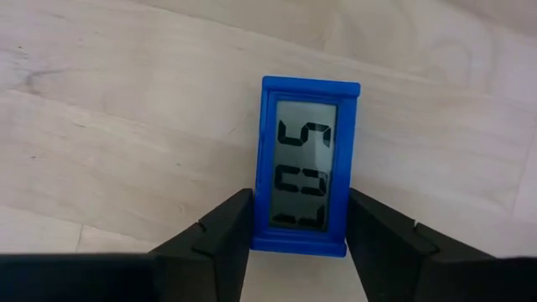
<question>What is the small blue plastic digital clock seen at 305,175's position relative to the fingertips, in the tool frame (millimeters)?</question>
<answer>right by 2, up by 14, back by 7</answer>
